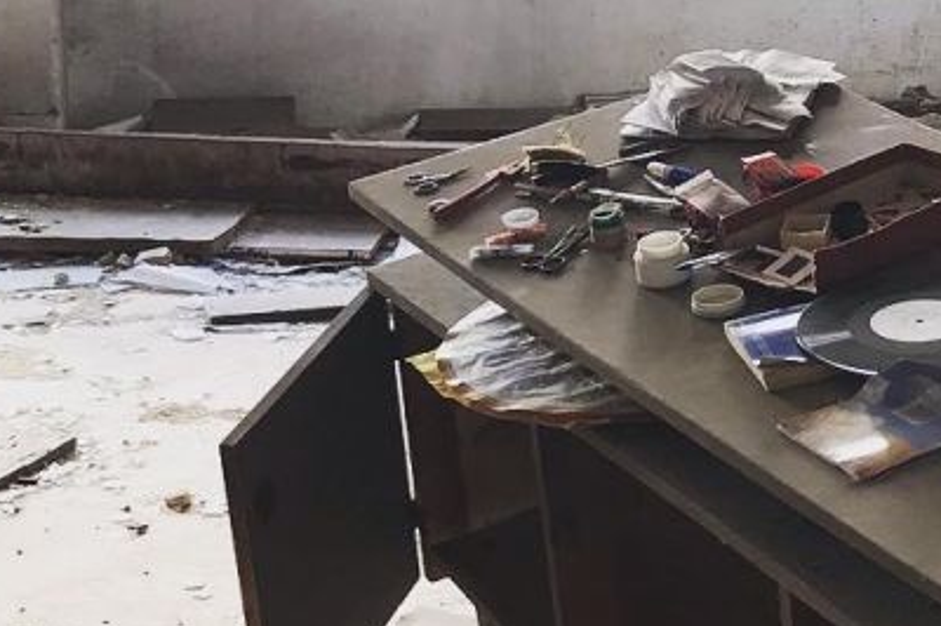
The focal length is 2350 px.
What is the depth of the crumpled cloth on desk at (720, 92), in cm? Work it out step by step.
Edges: (636, 101), (843, 92)
Real size ≈ 27.1 cm
Size in the image = √((843 - 636)² + (101 - 92)²) = 207 px
Distance from the camera = focal length · real size / size in the image = 2350 · 27.1 / 207 = 307.7 cm
